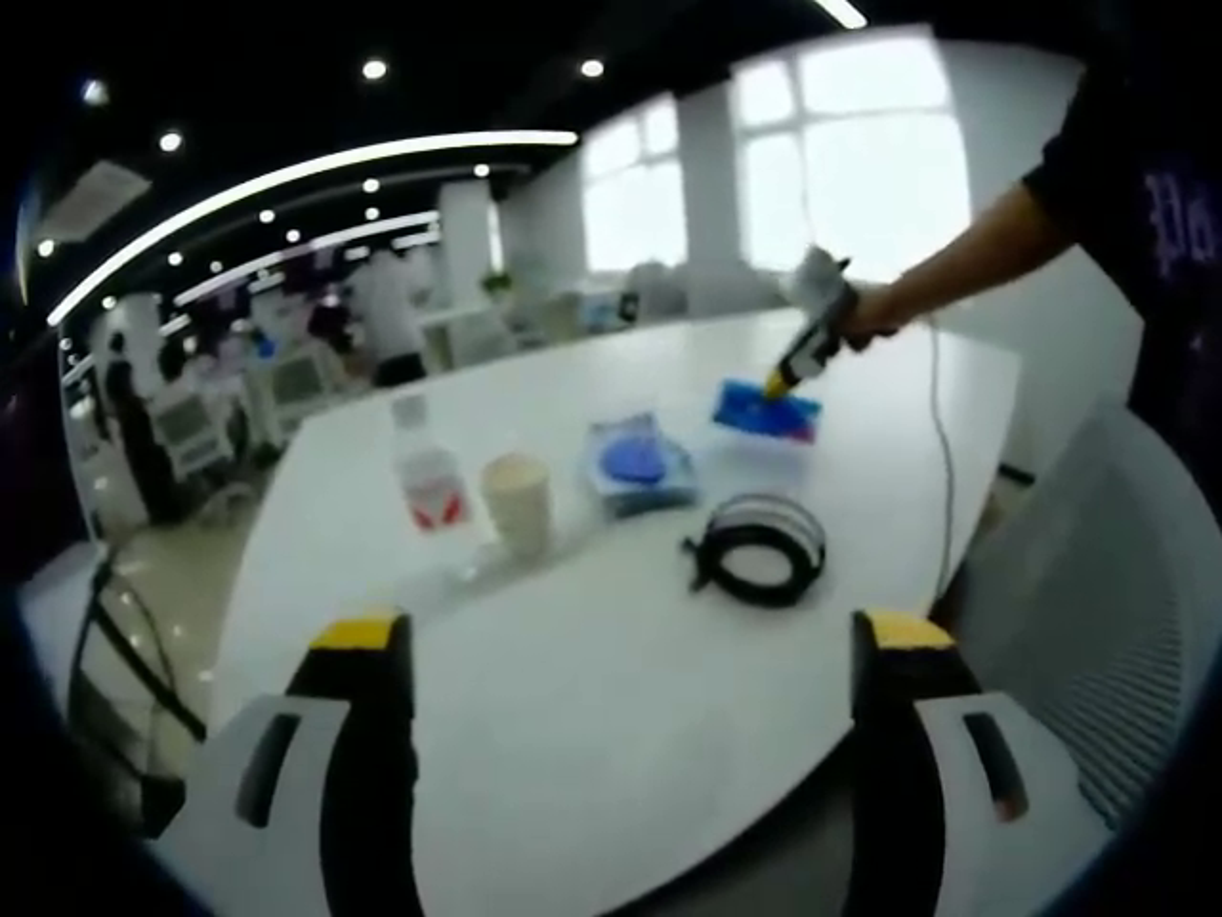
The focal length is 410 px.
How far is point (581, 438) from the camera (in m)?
0.609
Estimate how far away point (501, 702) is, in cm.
22.8
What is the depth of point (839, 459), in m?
0.491
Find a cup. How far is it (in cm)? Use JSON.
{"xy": [516, 488], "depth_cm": 33.6}
